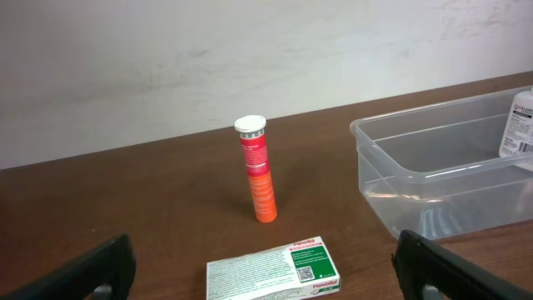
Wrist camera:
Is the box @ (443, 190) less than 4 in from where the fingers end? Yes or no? no
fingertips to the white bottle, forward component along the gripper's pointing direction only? roughly 10.1 in
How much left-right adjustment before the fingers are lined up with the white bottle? right 13.2 in
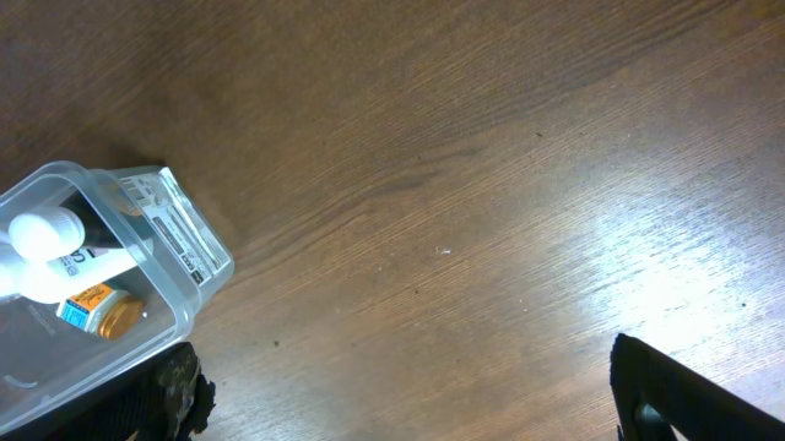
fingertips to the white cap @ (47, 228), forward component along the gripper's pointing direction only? roughly 5.1 in
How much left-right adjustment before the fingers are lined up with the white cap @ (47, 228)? left 7.7 in
